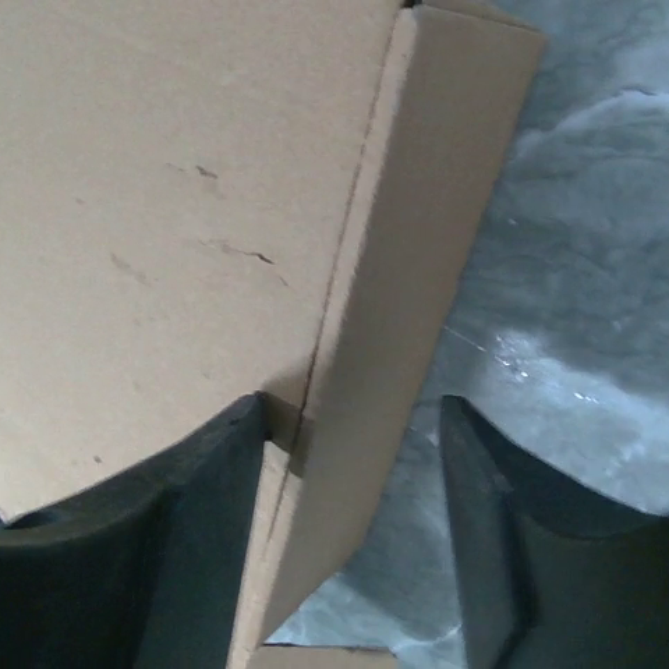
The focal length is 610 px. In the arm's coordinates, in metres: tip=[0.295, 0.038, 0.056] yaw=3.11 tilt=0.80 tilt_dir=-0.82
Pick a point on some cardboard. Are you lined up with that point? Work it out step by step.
Cardboard: at (167, 184)
Spot straight below the gripper: (354, 407)
Offset right in the picture ≈ -0.042 m
Offset up in the picture ≈ 0.053 m
Picture right, in the arm's axes = (cos(yaw), sin(yaw)) = (cos(3.11), sin(3.11)) = (-1.000, 0.032)
Picture up, in the arm's axes = (-sin(yaw), cos(yaw)) = (-0.032, -1.000)
Move = offset right × picture right + offset up × picture up = -0.042 × (-1.000, 0.032) + 0.053 × (-0.032, -1.000) = (0.040, -0.054) m
Goal = tip + move = (0.295, 0.038) + (0.040, -0.054) = (0.335, -0.016) m
Length of the move = √(0.040² + (-0.054)²) = 0.067 m
Lined up (within 0.02 m)? 0.067 ≥ 0.02, so no
